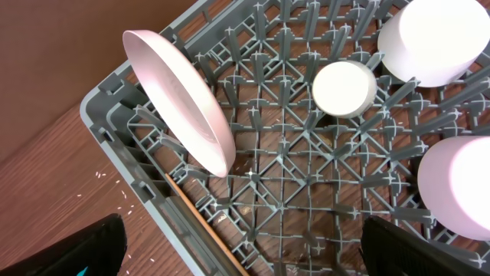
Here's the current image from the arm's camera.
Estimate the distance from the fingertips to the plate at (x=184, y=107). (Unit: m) 0.246
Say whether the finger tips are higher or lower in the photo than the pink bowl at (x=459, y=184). lower
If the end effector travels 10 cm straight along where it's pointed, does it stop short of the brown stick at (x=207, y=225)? yes
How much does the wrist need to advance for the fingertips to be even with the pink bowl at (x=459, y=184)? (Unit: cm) 13.9
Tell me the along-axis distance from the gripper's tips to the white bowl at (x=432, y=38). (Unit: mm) 237
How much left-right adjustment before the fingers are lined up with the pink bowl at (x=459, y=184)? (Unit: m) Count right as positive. +0.221
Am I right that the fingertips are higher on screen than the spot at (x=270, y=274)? yes
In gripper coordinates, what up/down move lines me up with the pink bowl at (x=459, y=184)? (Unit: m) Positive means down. +0.078
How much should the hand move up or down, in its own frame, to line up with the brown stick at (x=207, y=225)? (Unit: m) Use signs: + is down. +0.183
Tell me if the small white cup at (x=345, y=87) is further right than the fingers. yes
